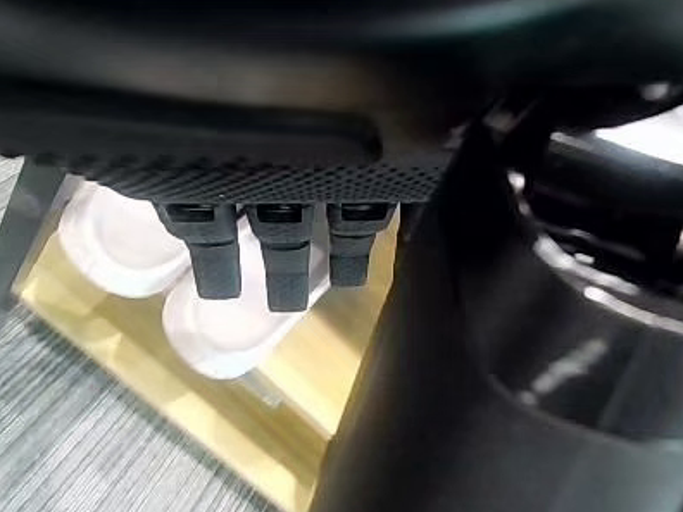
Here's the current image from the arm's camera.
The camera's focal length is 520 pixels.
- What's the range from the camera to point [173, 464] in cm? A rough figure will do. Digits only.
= 67
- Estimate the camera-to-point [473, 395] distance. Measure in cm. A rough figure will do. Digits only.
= 6
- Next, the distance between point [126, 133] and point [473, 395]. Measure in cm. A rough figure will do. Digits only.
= 5
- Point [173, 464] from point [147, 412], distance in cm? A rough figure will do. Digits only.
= 7
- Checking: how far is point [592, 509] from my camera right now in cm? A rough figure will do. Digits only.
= 5
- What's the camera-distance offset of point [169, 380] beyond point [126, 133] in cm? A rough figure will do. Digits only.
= 55
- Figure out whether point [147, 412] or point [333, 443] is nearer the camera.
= point [333, 443]
